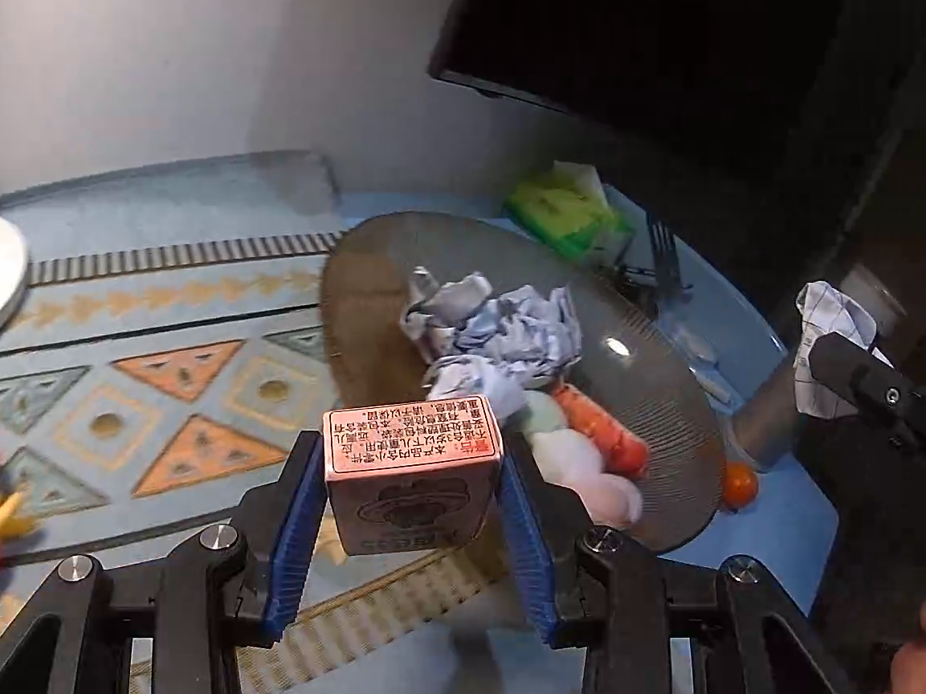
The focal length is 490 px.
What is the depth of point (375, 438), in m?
0.11
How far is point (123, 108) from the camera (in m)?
0.32
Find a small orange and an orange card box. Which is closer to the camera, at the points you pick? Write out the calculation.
Small orange: at (740, 483), depth: about 30.7 cm
Orange card box: at (410, 475), depth: about 10.6 cm
Comparison: 10.6 < 30.7
Answer: orange card box
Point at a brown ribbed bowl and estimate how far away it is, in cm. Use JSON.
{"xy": [646, 389], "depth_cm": 33.1}
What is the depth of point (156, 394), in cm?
24.7
